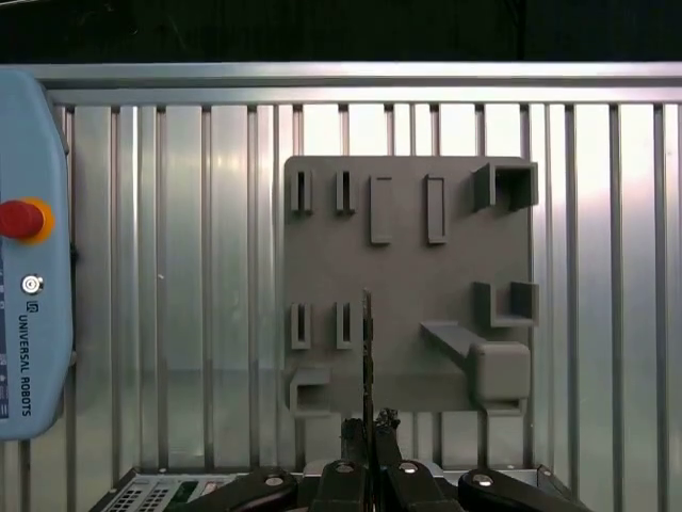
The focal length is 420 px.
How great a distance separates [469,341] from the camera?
282 millimetres

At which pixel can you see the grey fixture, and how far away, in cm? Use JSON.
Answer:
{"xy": [416, 289], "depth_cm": 35.8}

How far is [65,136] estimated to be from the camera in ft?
1.19

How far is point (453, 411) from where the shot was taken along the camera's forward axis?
361 mm

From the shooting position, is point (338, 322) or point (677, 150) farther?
point (677, 150)

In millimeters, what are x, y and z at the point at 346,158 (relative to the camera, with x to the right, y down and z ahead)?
(6, -87, 357)

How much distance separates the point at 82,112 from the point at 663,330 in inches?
21.22

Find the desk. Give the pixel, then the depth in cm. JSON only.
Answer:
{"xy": [161, 321], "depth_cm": 36.1}

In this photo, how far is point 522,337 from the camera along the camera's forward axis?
0.36 meters

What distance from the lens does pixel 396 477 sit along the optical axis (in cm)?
10.7

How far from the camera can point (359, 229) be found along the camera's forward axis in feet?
1.17

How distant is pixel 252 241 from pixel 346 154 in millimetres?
111

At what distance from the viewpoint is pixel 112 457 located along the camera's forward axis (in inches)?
14.04

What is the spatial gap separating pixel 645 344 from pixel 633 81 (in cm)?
23.1

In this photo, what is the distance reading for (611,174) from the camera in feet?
1.20

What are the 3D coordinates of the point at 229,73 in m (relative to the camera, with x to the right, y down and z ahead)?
(-0.095, -0.162, 0.362)

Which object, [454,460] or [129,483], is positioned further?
[454,460]

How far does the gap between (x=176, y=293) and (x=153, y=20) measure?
113.9 cm
